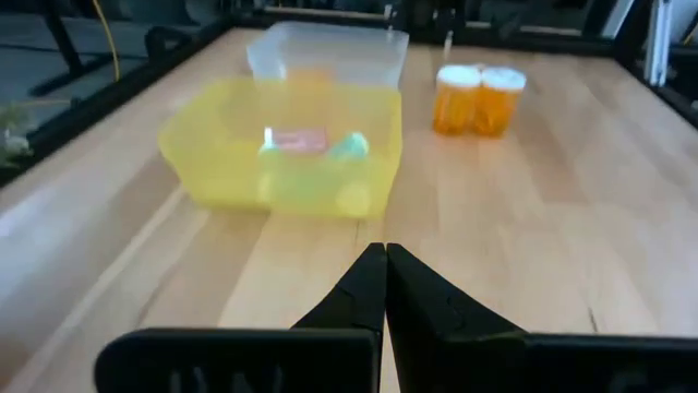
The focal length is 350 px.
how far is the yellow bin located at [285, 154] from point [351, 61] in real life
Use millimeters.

I'd say 214 mm.

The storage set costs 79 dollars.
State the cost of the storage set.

79 dollars

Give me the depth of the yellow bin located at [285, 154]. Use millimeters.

Maybe 257 mm.

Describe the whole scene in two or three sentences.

A light wooden table fills most of the view, with a translucent yellow bin in front of a clear one and a pair of orange containers with white lids to their right. A few small items, including a pink one and a teal one, can be seen at the yellow bin. Black gripper fingers reach in from the bottom edge, and the image is rather blurry.

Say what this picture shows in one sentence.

A gripper's dark fingers point toward a wooden table holding a yellow bin, a clear bin and two orange bottles with white lids.

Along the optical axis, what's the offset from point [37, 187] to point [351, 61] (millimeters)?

That's about 100 mm.

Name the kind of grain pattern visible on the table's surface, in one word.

Wood

